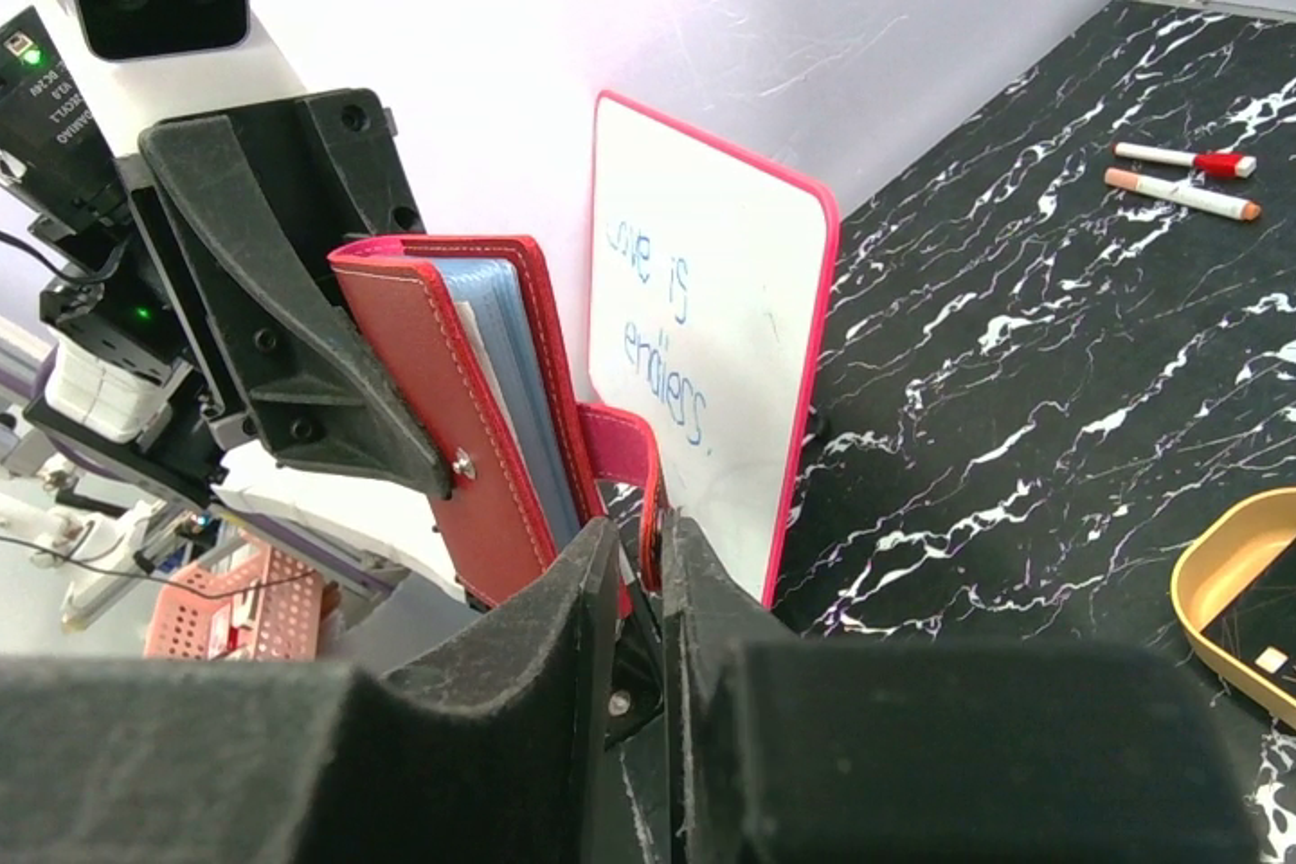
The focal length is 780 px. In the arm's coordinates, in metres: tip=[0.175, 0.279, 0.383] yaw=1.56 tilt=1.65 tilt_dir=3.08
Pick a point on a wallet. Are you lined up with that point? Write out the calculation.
Wallet: pixel (450, 297)
Where the gripper would land if lowered straight down: below the image
Error right in the image ≈ -0.018 m
Error up in the image ≈ 0.042 m
Image right, in the arm's axes = (cos(yaw), sin(yaw)) = (cos(1.56), sin(1.56)) = (0.011, 1.000)
Image up, in the arm's axes = (-sin(yaw), cos(yaw)) = (-1.000, 0.011)
Move = error right * image right + error up * image up = -0.018 * (0.011, 1.000) + 0.042 * (-1.000, 0.011) = (-0.042, -0.018) m
Target = tip + move = (0.175, 0.279) + (-0.042, -0.018) = (0.133, 0.261) m
Distance to move = sqrt((-0.042)^2 + (-0.018)^2) = 0.046 m
Lined up (within 0.02 m)? 0.046 >= 0.02, so no
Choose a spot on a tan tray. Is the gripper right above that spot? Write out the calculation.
Tan tray: pixel (1230, 553)
Where the gripper would land if lowered straight down: below the image
Error right in the image ≈ 0.138 m
Error up in the image ≈ 0.152 m
Image right, in the arm's axes = (cos(yaw), sin(yaw)) = (cos(1.56), sin(1.56)) = (0.011, 1.000)
Image up, in the arm's axes = (-sin(yaw), cos(yaw)) = (-1.000, 0.011)
Move = error right * image right + error up * image up = 0.138 * (0.011, 1.000) + 0.152 * (-1.000, 0.011) = (-0.150, 0.140) m
Target = tip + move = (0.175, 0.279) + (-0.150, 0.140) = (0.025, 0.419) m
Distance to move = sqrt((-0.150)^2 + 0.140^2) = 0.205 m
Lined up (within 0.02 m)? 0.205 >= 0.02, so no
